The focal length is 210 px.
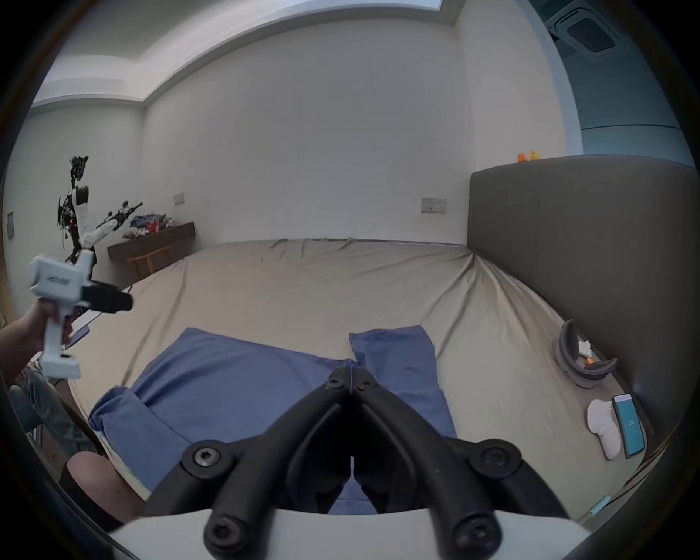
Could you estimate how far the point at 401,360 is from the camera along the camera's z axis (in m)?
0.369

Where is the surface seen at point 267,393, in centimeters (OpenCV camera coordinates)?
(-14.0, 19.3, 30.8)

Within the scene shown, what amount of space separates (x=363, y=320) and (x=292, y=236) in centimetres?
111.1

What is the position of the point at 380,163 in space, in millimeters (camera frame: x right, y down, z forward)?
(190, -734, 1185)

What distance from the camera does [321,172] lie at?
1.255 meters

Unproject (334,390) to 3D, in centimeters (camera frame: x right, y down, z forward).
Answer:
(-0.7, 4.7, 8.1)

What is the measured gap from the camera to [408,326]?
0.482 meters

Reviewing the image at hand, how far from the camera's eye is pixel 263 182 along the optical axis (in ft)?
4.346

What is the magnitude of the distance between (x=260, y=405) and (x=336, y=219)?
4.064 feet

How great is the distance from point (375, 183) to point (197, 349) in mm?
1259

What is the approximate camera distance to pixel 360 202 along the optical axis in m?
1.298

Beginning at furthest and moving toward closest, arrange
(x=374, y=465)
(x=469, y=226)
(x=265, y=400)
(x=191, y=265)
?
1. (x=469, y=226)
2. (x=191, y=265)
3. (x=265, y=400)
4. (x=374, y=465)

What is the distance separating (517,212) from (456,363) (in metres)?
0.712

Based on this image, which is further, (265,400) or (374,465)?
(265,400)

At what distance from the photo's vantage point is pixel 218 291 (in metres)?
0.692

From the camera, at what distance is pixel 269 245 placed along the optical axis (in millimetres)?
1314

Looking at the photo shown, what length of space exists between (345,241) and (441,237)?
2.105 feet

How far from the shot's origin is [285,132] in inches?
46.16

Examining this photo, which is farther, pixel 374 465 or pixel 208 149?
pixel 208 149

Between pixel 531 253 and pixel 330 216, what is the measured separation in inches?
45.77

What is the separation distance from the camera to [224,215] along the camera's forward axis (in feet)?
4.784

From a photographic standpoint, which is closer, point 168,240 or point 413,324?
point 413,324

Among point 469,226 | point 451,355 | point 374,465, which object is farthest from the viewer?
point 469,226
